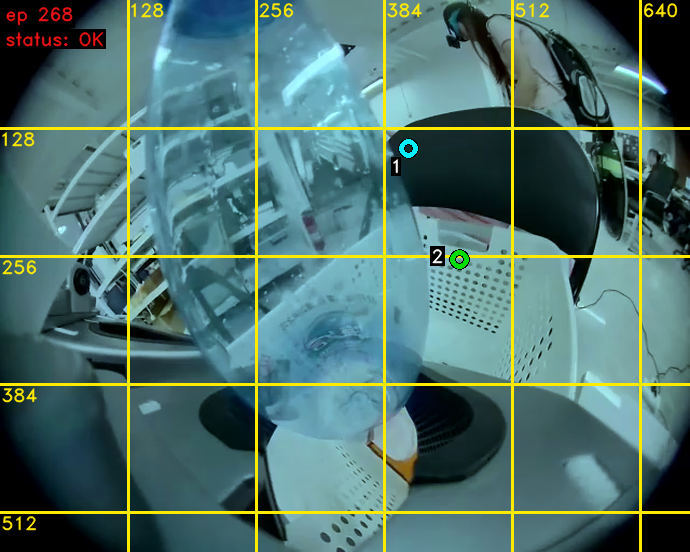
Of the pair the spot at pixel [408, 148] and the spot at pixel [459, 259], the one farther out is the spot at pixel [408, 148].
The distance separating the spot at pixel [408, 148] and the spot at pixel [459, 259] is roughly 24.3 cm.
